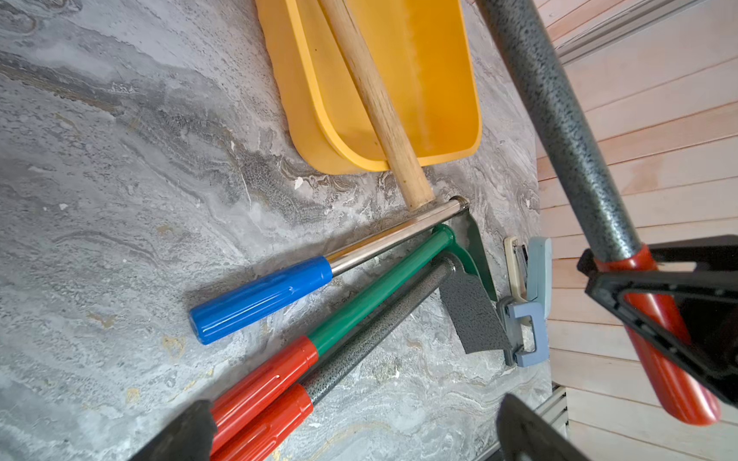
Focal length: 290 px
**Question:** Give me the direct distance from the wooden-handled hoe at <368, 83> to the spot at pixel <577, 391>. (in cm) Round it.
**Answer:** 79 centimetres

**Question:** How far is the spot at pixel <606, 362> from where the picture was taken in cm? Round it.
**Answer:** 64 centimetres

**Question:** What's the range from the camera to the wooden-handled hoe at <368, 83> in cm? Round it.
**Answer:** 23 centimetres

